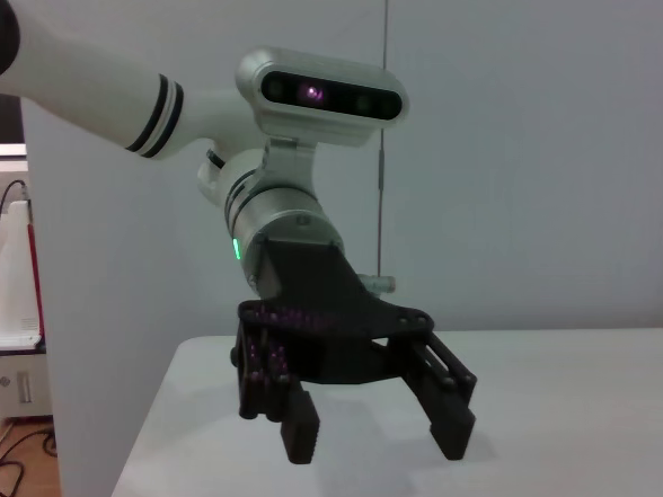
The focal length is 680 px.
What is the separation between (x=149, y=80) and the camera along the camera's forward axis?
436 millimetres

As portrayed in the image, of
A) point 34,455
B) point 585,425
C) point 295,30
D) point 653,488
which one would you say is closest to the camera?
point 653,488

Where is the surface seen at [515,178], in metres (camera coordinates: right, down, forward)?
(0.206, -0.078, 0.767)

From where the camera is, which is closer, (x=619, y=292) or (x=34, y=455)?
(x=619, y=292)

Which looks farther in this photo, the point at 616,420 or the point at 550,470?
the point at 616,420

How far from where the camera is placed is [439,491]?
0.462 meters

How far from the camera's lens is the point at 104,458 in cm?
81.9

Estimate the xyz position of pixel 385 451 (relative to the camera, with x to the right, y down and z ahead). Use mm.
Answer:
(40, 152, 514)

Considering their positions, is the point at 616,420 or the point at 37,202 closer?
the point at 616,420

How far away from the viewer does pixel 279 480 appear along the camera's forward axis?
0.472 m

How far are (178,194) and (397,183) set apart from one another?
0.795ft

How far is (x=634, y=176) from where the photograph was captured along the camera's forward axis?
773 mm

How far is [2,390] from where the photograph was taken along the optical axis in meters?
2.184

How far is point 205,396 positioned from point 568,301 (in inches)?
17.41

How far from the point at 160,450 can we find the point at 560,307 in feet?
1.637

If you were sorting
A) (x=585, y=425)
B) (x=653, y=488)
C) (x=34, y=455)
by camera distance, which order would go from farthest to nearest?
(x=34, y=455)
(x=585, y=425)
(x=653, y=488)

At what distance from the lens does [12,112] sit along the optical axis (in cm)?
507.1

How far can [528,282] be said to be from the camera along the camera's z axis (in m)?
0.796

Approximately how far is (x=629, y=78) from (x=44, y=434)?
6.563 ft

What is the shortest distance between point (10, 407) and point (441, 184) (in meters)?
1.927

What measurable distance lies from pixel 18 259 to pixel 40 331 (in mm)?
251

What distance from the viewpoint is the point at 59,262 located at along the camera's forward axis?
76.8 centimetres

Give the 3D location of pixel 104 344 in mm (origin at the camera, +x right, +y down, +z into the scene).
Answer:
(-261, 110, 789)
